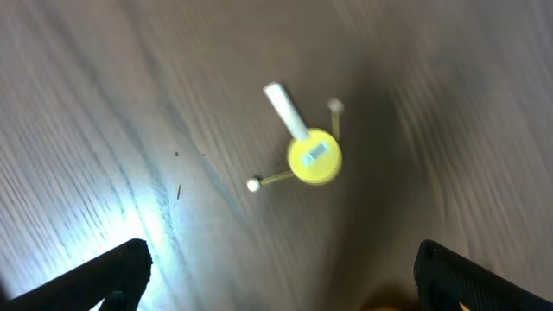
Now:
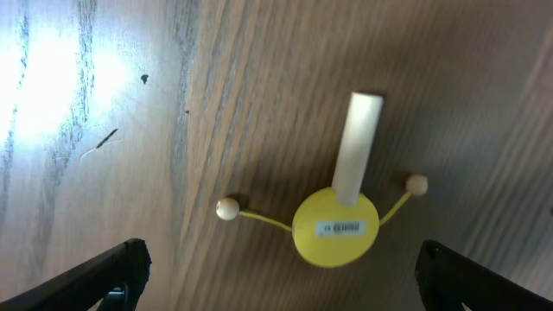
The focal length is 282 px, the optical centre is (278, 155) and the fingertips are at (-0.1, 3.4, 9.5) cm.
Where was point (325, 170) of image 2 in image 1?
[285, 134]
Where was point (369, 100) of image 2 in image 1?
[274, 87]
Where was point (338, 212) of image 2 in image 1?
[306, 145]
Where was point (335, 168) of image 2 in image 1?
[287, 128]
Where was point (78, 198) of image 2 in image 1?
[184, 230]
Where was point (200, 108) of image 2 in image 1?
[207, 149]
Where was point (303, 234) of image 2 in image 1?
[300, 169]
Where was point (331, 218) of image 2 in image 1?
[306, 152]
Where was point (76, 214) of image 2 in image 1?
[189, 239]
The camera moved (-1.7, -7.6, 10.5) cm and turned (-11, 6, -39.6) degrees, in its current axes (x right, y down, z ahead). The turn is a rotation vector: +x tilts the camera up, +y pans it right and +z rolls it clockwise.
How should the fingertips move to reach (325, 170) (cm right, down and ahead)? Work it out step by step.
Match in image 1: (285, 134)
Lens distortion: small
With the camera's turn undone = (285, 134) rotated by (11, -6, 39.6) degrees = (288, 82)
Shift in y = 82 - 170 = -88 px
Pixels from centre = 82 - 155 = -73 px
Depth = (focal length × move down - pixels from centre × move ahead) / shift = (282 × (-7.6) - (-73) × 10.5) / (-88) = (-2143.2 - (-766.5)) / (-88) = -1376.7 / (-88) = 15.6 cm
Right of the camera = (x - centre x) × depth / focal length = (325 - 278) × 15.6 / 282 = 2.6 cm
Down from the camera = (y - centre y) × depth / focal length = (170 - 155) × 15.6 / 282 = 0.8 cm
From the fingertips = (right, down, depth) - fingertips = (2.6, 0.8, 15.6) - (-0.1, 3.4, 9.5) = (2.7, -2.6, 6.1) cm
Is that point where the fingertips would close? no
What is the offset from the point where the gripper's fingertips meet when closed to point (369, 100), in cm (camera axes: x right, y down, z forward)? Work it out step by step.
Match in image 1: (274, 87)
Lens distortion: small
With the camera's turn undone = (274, 87) rotated by (11, -6, 39.6) degrees = (311, 35)
Shift in y = 35 - 100 = -65 px
Pixels from centre = 35 - 155 = -120 px
Depth = (focal length × move down - pixels from centre × move ahead) / shift = (282 × (-7.6) - (-120) × 10.5) / (-65) = (-2143.2 - (-1260)) / (-65) = -883.2 / (-65) = 13.6 cm
Right of the camera = (x - centre x) × depth / focal length = (369 - 278) × 13.6 / 282 = 4.4 cm
Down from the camera = (y - centre y) × depth / focal length = (100 - 155) × 13.6 / 282 = -2.7 cm
From the fingertips = (right, down, depth) - fingertips = (4.4, -2.7, 13.6) - (-0.1, 3.4, 9.5) = (4.5, -6.1, 4.1) cm
Is that point where the fingertips would close? no
